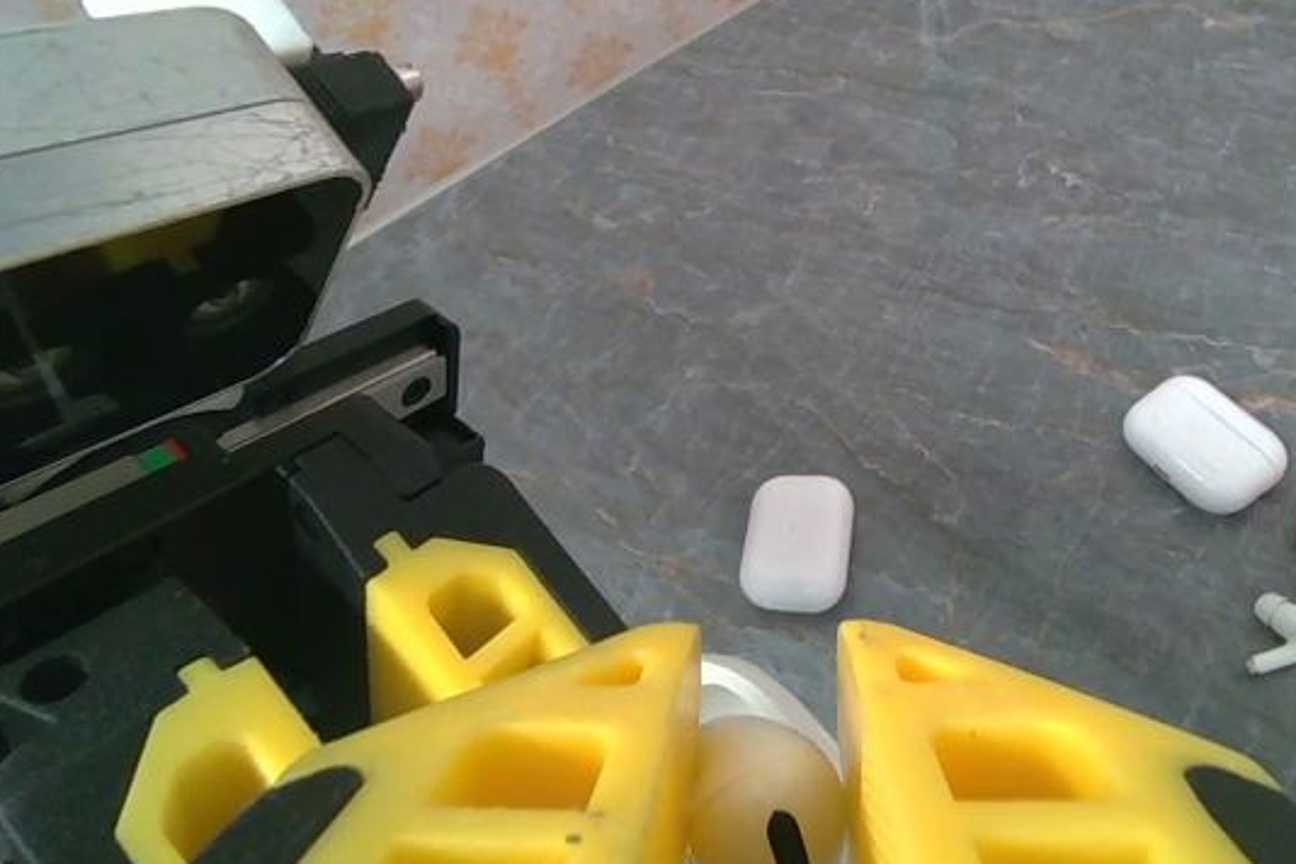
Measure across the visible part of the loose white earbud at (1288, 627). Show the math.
Real size: about 2.3 cm
Endpoints: (1282, 667), (1292, 602)
Size in the image = sqrt((1292 - 1282)^2 + (667 - 602)^2) = 66 px
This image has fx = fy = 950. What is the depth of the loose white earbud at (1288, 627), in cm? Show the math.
Depth = focal length * real size / size in the image = 950 * 2.3 / 66 = 33.1 cm
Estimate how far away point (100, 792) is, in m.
0.096
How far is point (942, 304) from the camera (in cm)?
48.4
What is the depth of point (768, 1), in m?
0.710
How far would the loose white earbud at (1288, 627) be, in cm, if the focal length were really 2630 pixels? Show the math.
Depth = focal length * real size / size in the image = 2630 * 2.3 / 66 = 91.7 cm
